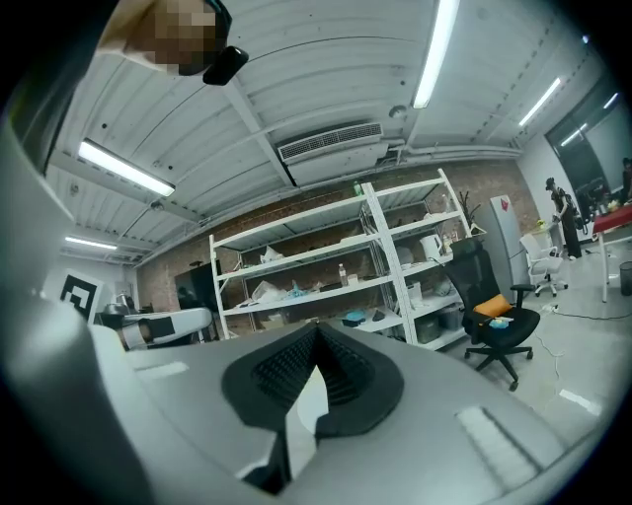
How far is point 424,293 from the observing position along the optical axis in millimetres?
1587

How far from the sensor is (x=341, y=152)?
1585 mm

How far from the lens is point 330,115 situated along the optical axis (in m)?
1.34

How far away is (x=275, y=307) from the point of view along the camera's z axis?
4.580ft

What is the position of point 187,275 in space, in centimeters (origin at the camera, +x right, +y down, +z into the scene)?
(-206.3, 41.2, 188.9)

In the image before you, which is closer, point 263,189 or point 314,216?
point 314,216

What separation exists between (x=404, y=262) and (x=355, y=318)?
84.5 centimetres

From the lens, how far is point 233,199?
2.41m

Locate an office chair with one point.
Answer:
(501, 333)

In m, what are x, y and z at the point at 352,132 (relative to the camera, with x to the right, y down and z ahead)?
(0.388, -1.327, 1.406)

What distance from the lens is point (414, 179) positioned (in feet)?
6.39

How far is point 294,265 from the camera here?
6.592 ft

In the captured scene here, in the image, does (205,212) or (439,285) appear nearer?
(439,285)

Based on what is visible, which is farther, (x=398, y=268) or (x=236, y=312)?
(x=236, y=312)

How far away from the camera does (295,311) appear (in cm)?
196.3

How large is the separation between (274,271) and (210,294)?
3.143 ft

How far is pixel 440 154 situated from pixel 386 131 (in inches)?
37.18

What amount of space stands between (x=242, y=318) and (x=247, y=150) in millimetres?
2419
